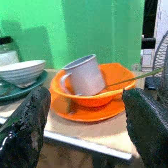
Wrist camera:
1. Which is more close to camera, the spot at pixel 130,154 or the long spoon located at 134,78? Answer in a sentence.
Looking at the spot at pixel 130,154 and the long spoon located at 134,78, the camera sits closer to the spot at pixel 130,154.
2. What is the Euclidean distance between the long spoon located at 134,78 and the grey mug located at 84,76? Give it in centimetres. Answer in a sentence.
Taking depth into account, the long spoon located at 134,78 and the grey mug located at 84,76 are 9.6 centimetres apart.
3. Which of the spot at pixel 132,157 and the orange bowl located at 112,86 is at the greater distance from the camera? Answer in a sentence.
Ranking the spot at pixel 132,157 and the orange bowl located at 112,86 by depth, the farther comes out as the orange bowl located at 112,86.
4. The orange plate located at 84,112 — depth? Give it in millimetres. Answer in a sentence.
The orange plate located at 84,112 is at a depth of 283 millimetres.
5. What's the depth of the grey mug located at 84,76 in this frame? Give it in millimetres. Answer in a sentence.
The grey mug located at 84,76 lies at roughly 295 millimetres from the camera.
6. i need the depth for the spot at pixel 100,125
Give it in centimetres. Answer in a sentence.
Seen from the camera, the spot at pixel 100,125 lies at a depth of 24.8 centimetres.
